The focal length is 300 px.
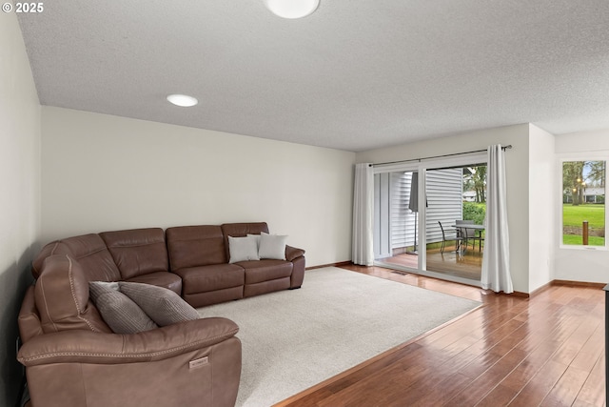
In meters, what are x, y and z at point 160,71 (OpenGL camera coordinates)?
(-1.29, 1.18, -2.71)

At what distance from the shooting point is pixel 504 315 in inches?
142

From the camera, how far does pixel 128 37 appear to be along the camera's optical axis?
2143 millimetres

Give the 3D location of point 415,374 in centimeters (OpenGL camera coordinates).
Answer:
(87, -133, -237)

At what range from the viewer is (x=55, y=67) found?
2625 millimetres

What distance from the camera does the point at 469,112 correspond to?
3844 millimetres

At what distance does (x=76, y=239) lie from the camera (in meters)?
3.18

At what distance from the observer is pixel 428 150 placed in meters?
5.48

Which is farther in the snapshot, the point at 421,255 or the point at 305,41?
the point at 421,255

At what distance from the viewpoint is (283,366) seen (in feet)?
8.13

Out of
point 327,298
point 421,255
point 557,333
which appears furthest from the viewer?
point 421,255

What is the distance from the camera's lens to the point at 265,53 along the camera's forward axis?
7.73 ft

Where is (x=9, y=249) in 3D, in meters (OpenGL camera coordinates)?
(-1.86, -0.29, -1.91)

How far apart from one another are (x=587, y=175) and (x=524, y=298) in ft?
8.26

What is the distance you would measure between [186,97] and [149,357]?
2.68 meters

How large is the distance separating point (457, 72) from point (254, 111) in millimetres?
2317

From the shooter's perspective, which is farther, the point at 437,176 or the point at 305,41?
the point at 437,176

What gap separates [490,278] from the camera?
4.59 meters

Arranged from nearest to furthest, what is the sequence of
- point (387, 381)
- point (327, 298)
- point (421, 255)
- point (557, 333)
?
point (387, 381)
point (557, 333)
point (327, 298)
point (421, 255)

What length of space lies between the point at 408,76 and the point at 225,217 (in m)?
3.51

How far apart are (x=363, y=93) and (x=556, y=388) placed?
2.95 metres

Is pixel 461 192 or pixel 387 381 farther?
pixel 461 192

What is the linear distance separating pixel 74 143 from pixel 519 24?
465cm
